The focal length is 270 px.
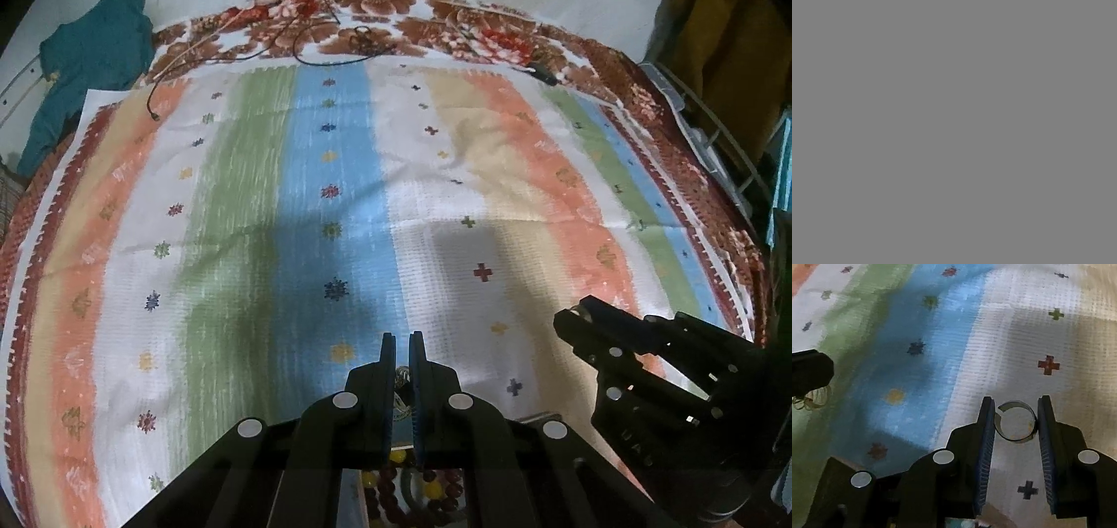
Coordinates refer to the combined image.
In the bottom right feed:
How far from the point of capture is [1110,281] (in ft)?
0.819

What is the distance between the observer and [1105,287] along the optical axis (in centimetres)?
24.9

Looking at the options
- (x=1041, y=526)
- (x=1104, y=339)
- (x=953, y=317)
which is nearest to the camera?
(x=1041, y=526)

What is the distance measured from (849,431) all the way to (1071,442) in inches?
9.35

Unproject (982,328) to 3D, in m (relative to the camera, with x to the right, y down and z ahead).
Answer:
(0.028, -0.070, 0.274)

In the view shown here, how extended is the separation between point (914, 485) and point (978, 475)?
0.020 m

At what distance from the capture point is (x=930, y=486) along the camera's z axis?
0.247 ft

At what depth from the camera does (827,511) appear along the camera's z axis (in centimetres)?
6.7

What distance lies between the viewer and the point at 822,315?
1.148ft

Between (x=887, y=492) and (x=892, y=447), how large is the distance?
0.596 ft

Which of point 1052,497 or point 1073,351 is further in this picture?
point 1073,351

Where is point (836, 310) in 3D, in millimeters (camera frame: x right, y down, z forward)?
(-172, -109, 346)

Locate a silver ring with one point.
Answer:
[1016, 422]

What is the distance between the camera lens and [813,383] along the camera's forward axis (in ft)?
0.435

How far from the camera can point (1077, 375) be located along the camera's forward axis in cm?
23.0

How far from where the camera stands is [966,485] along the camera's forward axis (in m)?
0.079

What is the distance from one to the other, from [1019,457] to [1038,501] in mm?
40

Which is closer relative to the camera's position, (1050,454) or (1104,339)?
(1050,454)
